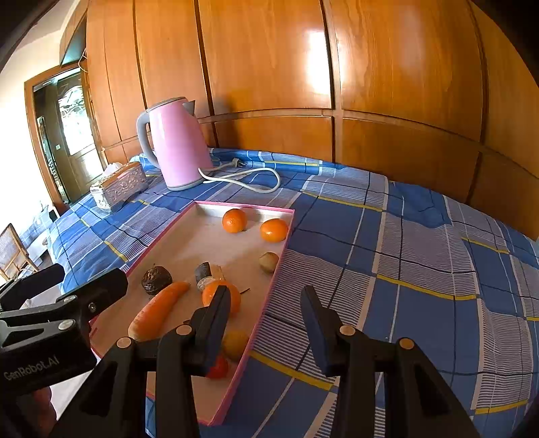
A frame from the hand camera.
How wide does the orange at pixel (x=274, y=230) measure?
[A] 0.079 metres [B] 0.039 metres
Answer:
B
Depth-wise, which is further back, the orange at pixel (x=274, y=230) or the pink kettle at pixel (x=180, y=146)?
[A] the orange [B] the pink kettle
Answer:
B
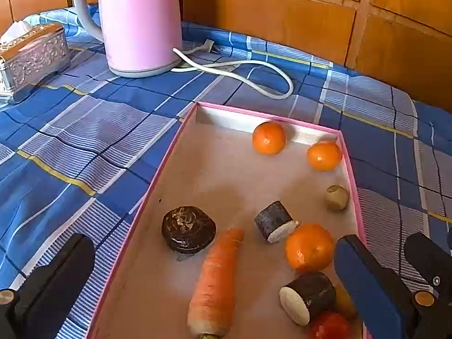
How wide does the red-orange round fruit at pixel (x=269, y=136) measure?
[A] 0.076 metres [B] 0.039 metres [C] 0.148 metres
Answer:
B
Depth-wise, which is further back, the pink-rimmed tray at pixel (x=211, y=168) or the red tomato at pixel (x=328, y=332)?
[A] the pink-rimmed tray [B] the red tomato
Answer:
A
